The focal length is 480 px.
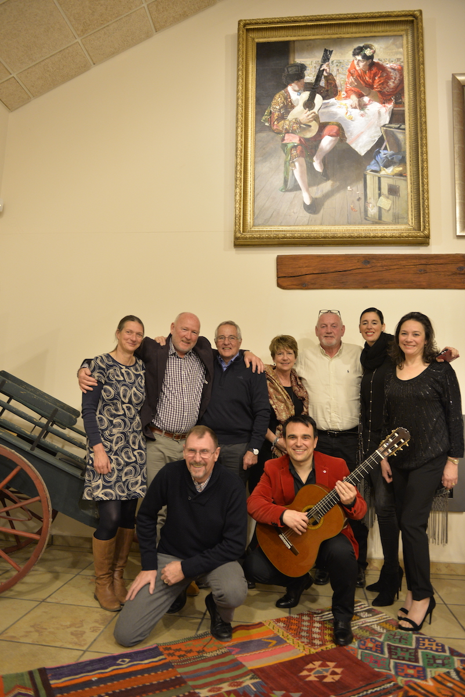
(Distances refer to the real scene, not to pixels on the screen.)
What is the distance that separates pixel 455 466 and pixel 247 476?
3.87 ft

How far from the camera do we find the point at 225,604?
221cm

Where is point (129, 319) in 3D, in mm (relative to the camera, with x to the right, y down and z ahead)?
(-573, -159, 2668)

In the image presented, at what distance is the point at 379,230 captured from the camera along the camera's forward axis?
11.7ft

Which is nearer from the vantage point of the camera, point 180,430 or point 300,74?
point 180,430

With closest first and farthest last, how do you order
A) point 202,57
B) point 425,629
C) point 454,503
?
point 425,629 → point 454,503 → point 202,57

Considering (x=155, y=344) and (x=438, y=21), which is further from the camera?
(x=438, y=21)

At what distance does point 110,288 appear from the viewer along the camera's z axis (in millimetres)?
3789

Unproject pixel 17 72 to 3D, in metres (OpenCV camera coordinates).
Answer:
(-1.71, -2.19, 3.83)

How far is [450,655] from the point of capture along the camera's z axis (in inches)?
84.5

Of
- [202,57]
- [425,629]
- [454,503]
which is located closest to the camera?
[425,629]

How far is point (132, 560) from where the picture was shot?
11.0 feet

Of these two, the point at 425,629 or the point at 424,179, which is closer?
the point at 425,629

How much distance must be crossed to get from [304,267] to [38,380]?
2.24 meters

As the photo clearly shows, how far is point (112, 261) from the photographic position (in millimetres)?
3811

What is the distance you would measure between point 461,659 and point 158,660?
4.35 feet

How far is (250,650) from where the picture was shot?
84.1 inches

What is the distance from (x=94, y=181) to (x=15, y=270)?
96 centimetres

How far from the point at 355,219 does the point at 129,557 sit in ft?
9.74

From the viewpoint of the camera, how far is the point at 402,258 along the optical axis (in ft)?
11.6

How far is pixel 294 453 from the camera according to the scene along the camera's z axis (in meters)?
2.43

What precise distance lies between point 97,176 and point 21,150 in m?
0.71

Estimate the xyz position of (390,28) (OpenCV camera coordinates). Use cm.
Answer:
(124, -250, 376)
